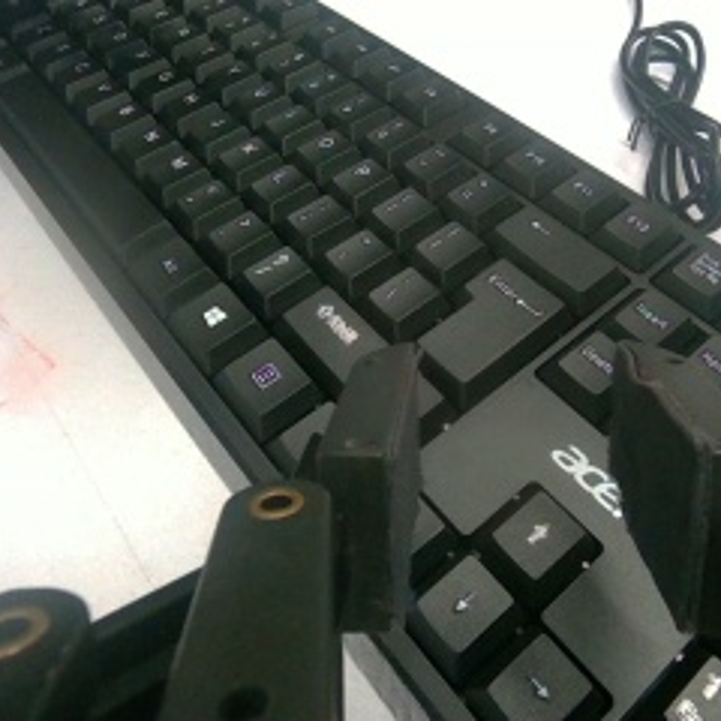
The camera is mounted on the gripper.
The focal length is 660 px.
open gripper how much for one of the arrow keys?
17mm

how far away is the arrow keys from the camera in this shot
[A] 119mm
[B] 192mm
[A]

